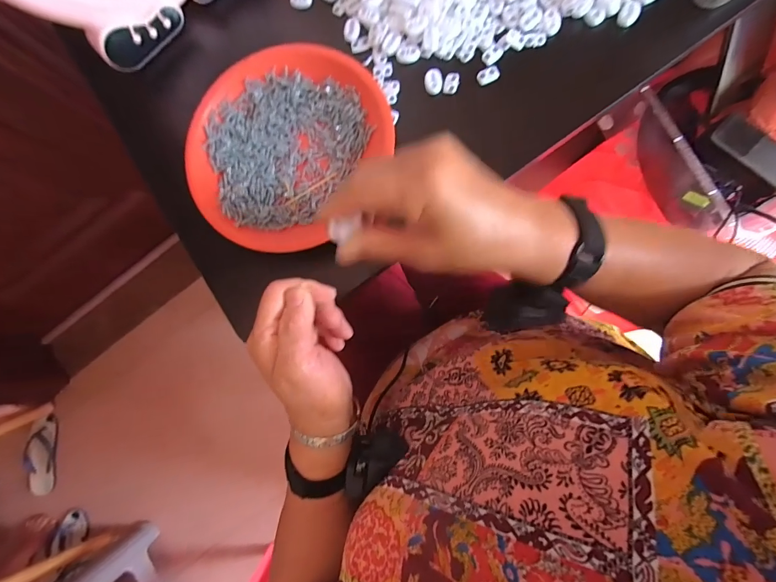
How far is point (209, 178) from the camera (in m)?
0.333
